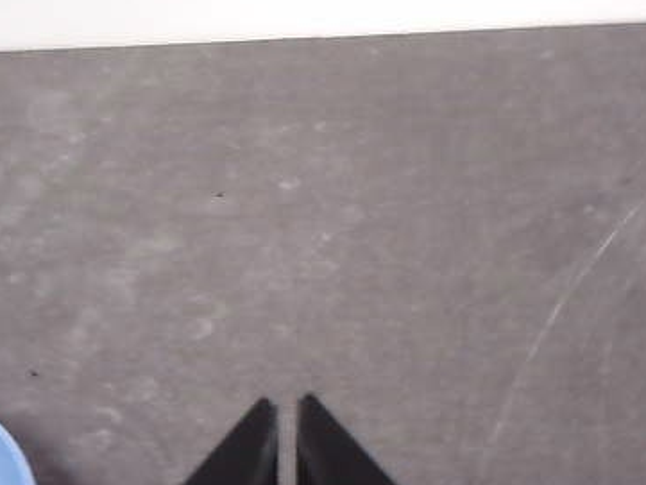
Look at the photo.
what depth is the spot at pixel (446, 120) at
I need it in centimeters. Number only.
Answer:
53.3
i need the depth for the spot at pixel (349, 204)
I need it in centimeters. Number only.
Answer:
44.5
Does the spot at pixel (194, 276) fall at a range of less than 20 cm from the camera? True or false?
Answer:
false
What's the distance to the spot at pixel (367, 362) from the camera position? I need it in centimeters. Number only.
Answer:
33.4
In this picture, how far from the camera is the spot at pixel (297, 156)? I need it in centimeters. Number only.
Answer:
50.0
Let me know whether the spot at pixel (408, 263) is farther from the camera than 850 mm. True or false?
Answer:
false
